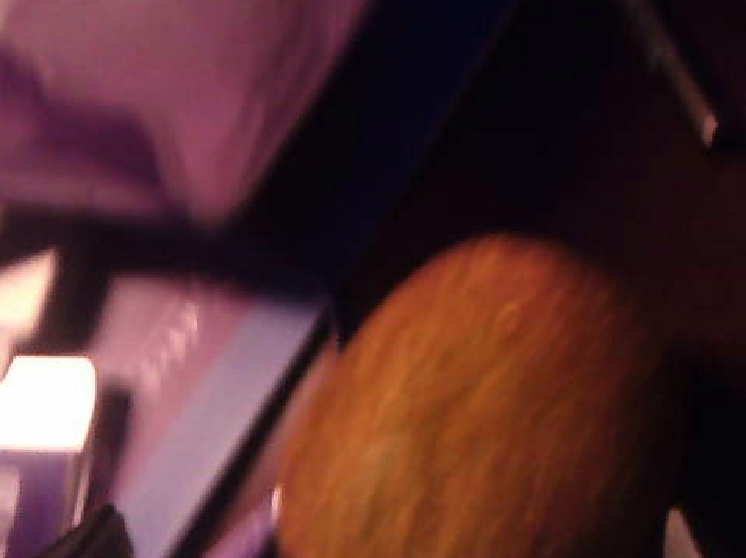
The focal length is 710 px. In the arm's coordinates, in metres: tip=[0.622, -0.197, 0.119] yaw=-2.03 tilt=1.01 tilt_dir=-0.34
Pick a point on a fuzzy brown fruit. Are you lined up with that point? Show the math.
Fuzzy brown fruit: pixel (482, 458)
Spot straight below the gripper: (392, 517)
Error right in the picture ≈ 0.012 m
Error up in the picture ≈ 0.007 m
Picture right, in the arm's axes = (cos(yaw), sin(yaw)) = (cos(-2.03), sin(-2.03)) = (-0.443, -0.896)
Picture up, in the arm's axes = (-sin(yaw), cos(yaw)) = (0.896, -0.443)
Move = error right * picture right + error up * picture up = 0.012 * (-0.443, -0.896) + 0.007 * (0.896, -0.443) = (0.001, -0.014) m
New position = tip + move = (0.622, -0.197) + (0.001, -0.014) = (0.623, -0.211) m
Length of the move = sqrt(0.001^2 + (-0.014)^2) = 0.014 m
Lined up (within 0.02 m)? 0.014 < 0.02, so yes
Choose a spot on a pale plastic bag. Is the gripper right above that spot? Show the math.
Pale plastic bag: pixel (186, 13)
Spot straight below the gripper: (392, 517)
Error right in the picture ≈ -0.031 m
Error up in the picture ≈ 0.073 m
Picture right, in the arm's axes = (cos(yaw), sin(yaw)) = (cos(-2.03), sin(-2.03)) = (-0.443, -0.896)
Picture up, in the arm's axes = (-sin(yaw), cos(yaw)) = (0.896, -0.443)
Move = error right * picture right + error up * picture up = -0.031 * (-0.443, -0.896) + 0.073 * (0.896, -0.443) = (0.079, -0.005) m
New position = tip + move = (0.622, -0.197) + (0.079, -0.005) = (0.701, -0.202) m
Length of the move = sqrt(0.079^2 + (-0.005)^2) = 0.079 m
Lined up (within 0.02 m)? 0.079 >= 0.02, so no
